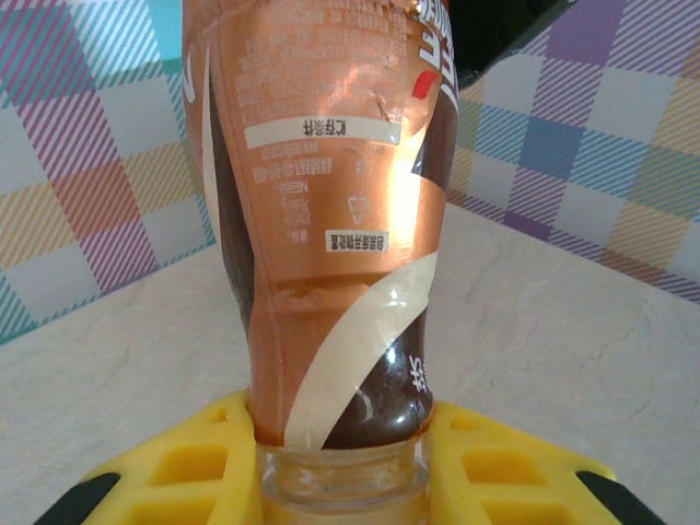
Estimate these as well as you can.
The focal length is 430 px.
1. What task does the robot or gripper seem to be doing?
Grasping an upside-down bottle
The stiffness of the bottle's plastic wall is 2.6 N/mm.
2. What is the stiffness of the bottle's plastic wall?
2.6 N/mm
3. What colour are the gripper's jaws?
The gripper's jaws are yellow with black tips.
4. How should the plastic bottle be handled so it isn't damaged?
Use a gentle but steady hold so the thin plastic doesn't get crushed.
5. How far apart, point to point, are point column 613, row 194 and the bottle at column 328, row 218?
They're about 72.6cm apart.
